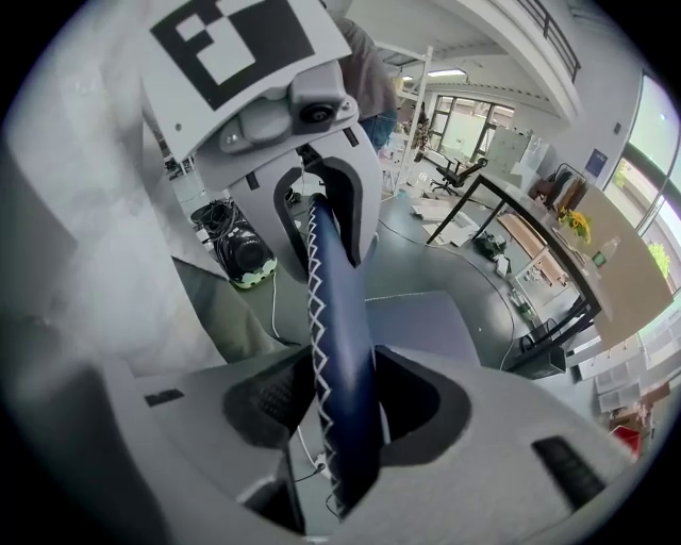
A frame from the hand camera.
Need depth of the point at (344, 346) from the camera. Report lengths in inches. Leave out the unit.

3.1

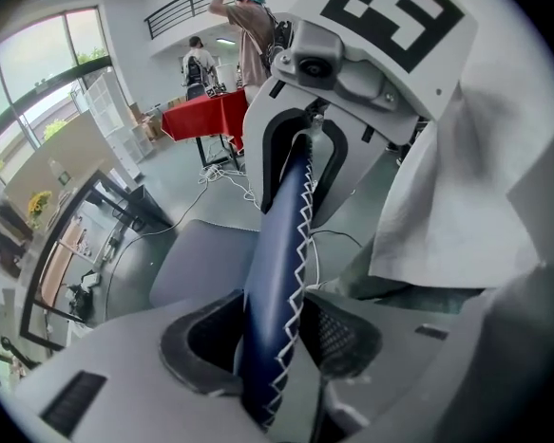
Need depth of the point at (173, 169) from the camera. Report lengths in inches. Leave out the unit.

63.7

